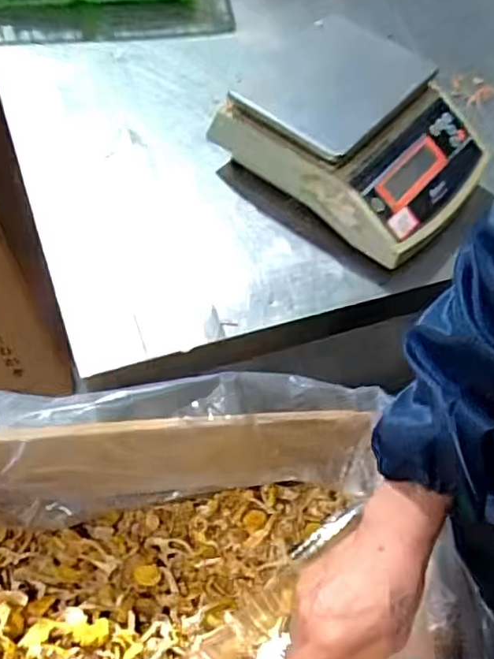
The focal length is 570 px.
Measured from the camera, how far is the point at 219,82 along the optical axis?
0.758 meters

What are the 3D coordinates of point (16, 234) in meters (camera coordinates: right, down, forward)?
(-0.353, -0.136, 0.915)

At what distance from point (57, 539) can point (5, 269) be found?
500 millimetres

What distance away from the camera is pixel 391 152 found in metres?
0.607

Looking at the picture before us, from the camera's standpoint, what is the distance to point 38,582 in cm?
57.5

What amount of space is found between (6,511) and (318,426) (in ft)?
1.153

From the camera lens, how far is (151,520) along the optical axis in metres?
0.691

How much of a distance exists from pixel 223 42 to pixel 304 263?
355 mm

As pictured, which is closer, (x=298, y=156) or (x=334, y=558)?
(x=334, y=558)

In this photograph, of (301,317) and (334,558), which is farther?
(301,317)

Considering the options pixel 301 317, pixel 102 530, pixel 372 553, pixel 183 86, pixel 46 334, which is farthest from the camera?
pixel 46 334

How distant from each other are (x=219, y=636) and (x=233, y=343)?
0.322m

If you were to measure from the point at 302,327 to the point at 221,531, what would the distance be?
10.51 inches

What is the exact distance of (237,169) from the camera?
66.5 centimetres

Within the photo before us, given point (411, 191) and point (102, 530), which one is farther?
point (102, 530)

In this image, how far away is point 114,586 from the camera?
62.4cm

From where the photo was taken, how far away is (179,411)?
20.89 inches

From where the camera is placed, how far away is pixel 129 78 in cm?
76.2

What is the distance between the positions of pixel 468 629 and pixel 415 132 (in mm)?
480

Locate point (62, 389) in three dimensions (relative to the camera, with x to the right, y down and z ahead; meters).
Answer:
(-0.406, 0.138, 1.256)

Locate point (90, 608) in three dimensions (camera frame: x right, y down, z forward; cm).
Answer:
(-16.8, 30.0, 56.9)

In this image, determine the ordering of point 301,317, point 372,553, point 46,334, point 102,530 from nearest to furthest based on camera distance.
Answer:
point 372,553 → point 301,317 → point 102,530 → point 46,334

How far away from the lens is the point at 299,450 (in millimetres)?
581
